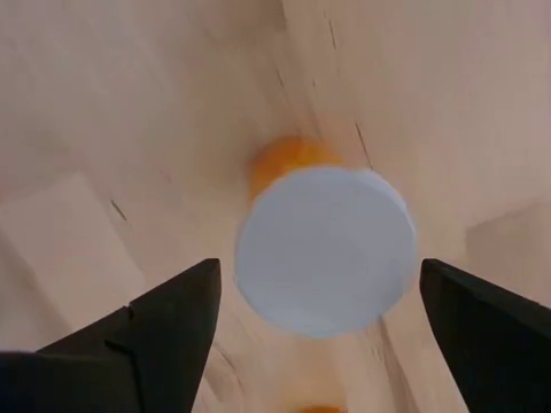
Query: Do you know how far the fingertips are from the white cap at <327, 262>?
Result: About 1.9 cm
